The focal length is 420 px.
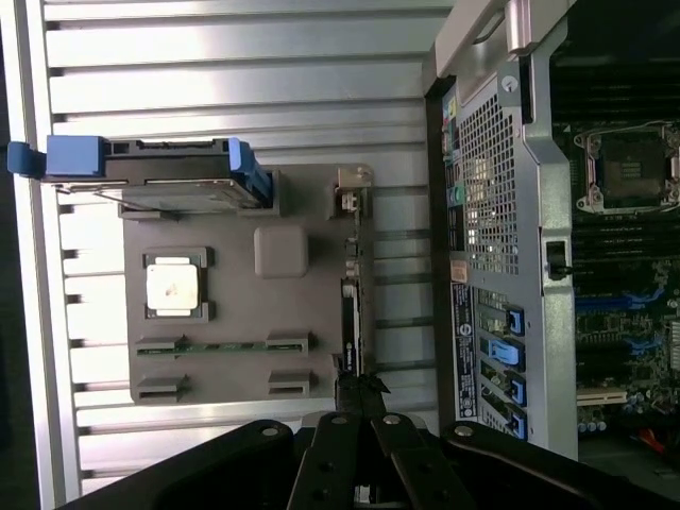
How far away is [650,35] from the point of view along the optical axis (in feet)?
1.032

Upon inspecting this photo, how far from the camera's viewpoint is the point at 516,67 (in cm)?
22.4

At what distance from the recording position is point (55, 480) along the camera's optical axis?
0.378 meters

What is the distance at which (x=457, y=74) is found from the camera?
0.319m

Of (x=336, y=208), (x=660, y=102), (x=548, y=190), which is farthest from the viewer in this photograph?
(x=660, y=102)

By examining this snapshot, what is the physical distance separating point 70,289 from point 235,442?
351 mm

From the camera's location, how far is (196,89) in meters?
0.371

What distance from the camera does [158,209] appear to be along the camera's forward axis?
1.073 feet

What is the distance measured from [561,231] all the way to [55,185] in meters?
0.263

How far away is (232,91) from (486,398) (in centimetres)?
34.6

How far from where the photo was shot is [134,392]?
349 millimetres

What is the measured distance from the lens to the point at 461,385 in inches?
14.50

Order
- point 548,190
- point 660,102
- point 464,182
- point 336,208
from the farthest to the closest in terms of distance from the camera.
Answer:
point 660,102, point 336,208, point 464,182, point 548,190

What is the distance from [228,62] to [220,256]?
17.4 cm

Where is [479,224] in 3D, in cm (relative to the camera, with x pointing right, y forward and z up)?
(10.0, 29.6, 2.5)

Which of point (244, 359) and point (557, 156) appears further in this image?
point (244, 359)

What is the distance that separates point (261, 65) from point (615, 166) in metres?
0.325

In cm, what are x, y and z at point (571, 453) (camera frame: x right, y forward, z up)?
(12.1, 21.6, -10.1)

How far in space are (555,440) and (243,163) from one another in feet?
0.708

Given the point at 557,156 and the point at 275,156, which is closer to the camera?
the point at 557,156

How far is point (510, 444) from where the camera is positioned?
95 mm

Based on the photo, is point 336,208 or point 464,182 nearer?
point 464,182

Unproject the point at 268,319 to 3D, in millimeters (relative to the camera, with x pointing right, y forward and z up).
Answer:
(-63, 372, -53)
